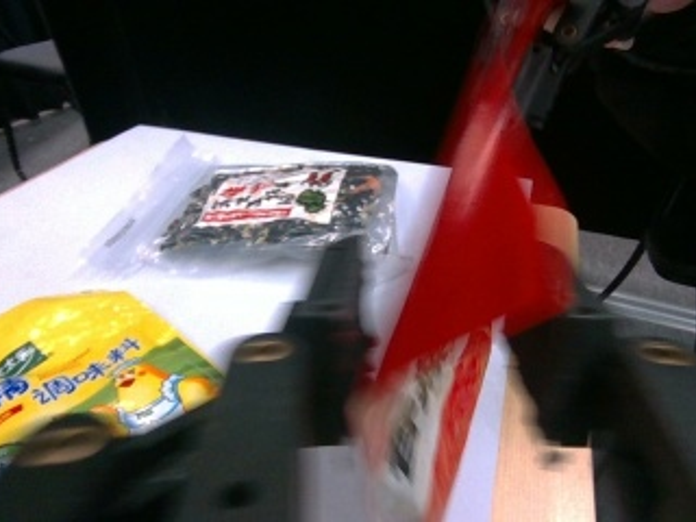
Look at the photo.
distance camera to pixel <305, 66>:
107 cm
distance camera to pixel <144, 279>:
38 cm
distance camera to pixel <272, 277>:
38 cm
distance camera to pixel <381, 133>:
108 cm
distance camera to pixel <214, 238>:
40 cm
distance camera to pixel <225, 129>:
126 cm
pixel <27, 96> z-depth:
216 cm
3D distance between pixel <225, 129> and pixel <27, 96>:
145 cm
